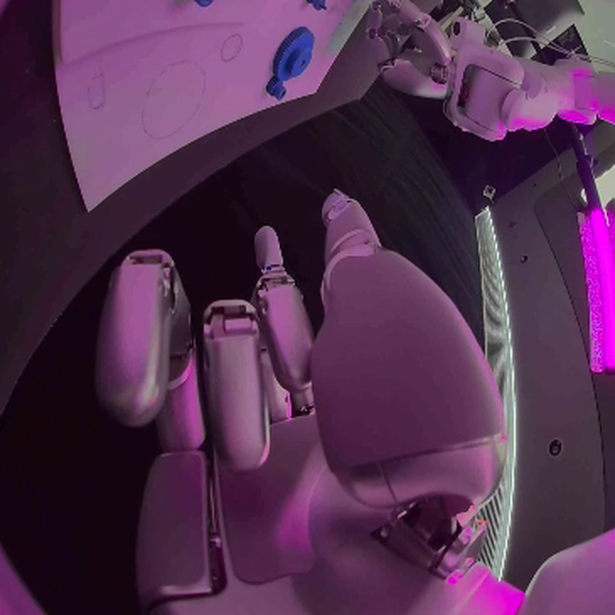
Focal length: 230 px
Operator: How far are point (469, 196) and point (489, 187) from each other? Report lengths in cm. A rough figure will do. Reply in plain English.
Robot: The 3D distance between point (469, 196) and point (489, 187) comes to 32 cm.
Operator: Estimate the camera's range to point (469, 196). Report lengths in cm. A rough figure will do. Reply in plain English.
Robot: The range from the camera to point (469, 196) is 236 cm.
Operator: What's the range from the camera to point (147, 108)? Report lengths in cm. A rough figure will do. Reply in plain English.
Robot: The range from the camera to point (147, 108) is 12 cm.
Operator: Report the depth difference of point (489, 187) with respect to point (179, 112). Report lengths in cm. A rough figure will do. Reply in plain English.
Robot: The difference in camera distance, point (489, 187) minus point (179, 112), is 206 cm.
